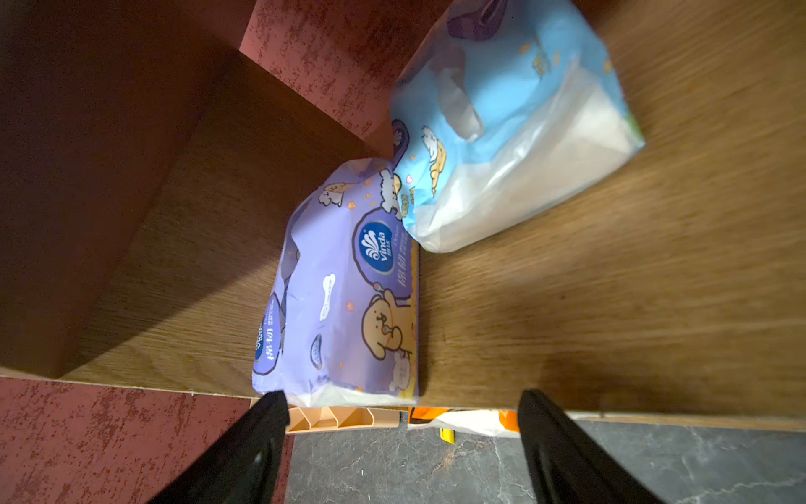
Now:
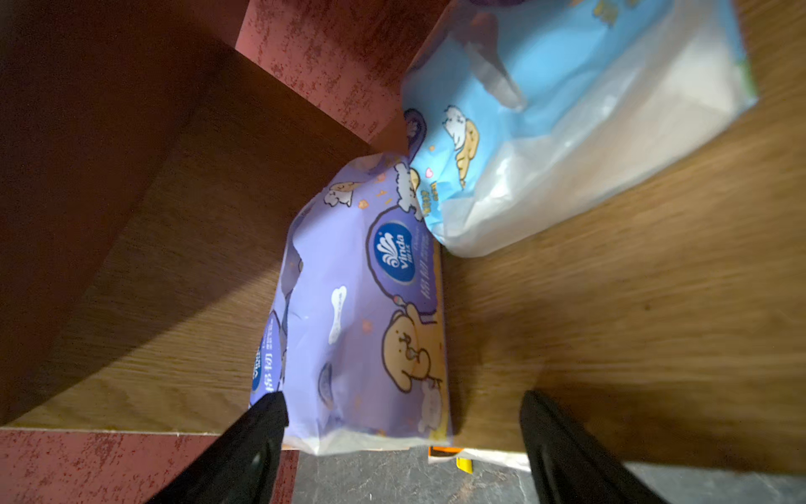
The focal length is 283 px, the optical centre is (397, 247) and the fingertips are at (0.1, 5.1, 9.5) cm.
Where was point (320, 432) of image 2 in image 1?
[311, 389]
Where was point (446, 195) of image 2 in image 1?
[420, 201]
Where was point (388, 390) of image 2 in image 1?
[366, 357]
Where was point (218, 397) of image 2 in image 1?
[226, 364]
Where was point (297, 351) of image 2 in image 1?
[293, 326]
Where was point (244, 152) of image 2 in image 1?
[248, 150]
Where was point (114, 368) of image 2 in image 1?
[141, 336]
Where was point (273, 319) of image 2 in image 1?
[273, 300]
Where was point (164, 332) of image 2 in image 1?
[180, 308]
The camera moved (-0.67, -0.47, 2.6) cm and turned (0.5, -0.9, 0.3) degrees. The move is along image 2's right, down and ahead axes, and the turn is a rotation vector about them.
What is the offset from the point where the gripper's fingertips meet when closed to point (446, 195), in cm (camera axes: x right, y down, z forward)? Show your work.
Same point in image 1: (420, 201)
Lens distortion: small
Without the rotation = (420, 201) rotated by (-0.5, 0.9, -0.3) degrees = (424, 203)
Shift in x = 424 - 446 = -22 px
Pixels from centre = 424 - 397 = 27 px
Depth = (focal length * move right - pixels from centre * move ahead) / shift = (283 * (-0.67) - 27 * 2.6) / (-22) = (-189.61 - 70.2) / (-22) = -259.81 / (-22) = 11.8 cm
Right of the camera: about 2.0 cm
Down from the camera: about -2.0 cm
Offset = (right, down, depth) - fingertips = (2.0, -2.0, 11.8) - (0.1, 5.1, 9.5) = (1.9, -7.1, 2.3) cm
Would the fingertips close on that exact spot? no
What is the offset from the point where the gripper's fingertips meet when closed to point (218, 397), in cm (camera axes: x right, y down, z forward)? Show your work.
Same point in image 1: (226, 364)
Lens distortion: small
Without the rotation = (226, 364) rotated by (-0.5, 0.9, -0.3) degrees = (232, 367)
Shift in y = 367 - 397 = -30 px
Pixels from centre = 367 - 247 = 120 px
Depth = (focal length * move down - pixels from centre * move ahead) / shift = (283 * (-0.47) - 120 * 2.6) / (-30) = (-133.01 - 312) / (-30) = -445.01 / (-30) = 14.8 cm
Right of the camera: about -9.4 cm
Down from the camera: about 7.3 cm
Offset = (right, down, depth) - fingertips = (-9.4, 7.3, 14.8) - (0.1, 5.1, 9.5) = (-9.5, 2.2, 5.3) cm
Would the fingertips close on that exact spot? no
